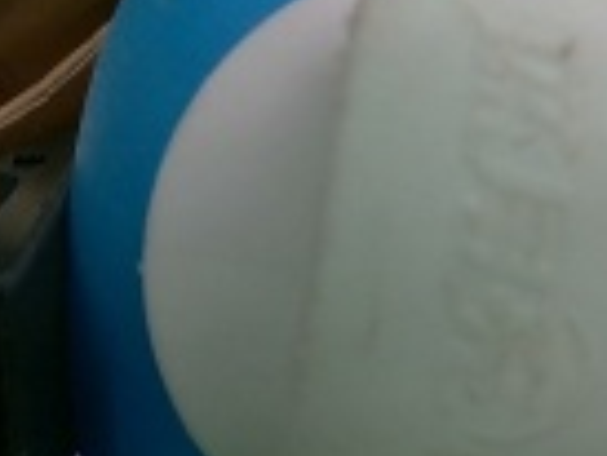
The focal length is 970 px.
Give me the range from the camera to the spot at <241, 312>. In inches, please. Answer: It's 2.6 in away.
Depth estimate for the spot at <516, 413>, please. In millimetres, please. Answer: About 62 mm from the camera.
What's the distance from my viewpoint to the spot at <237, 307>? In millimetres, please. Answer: Its depth is about 65 mm.
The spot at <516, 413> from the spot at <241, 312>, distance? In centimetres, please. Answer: I get 1.9 cm.
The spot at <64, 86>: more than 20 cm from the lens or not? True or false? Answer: True
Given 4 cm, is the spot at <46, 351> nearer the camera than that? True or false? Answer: False
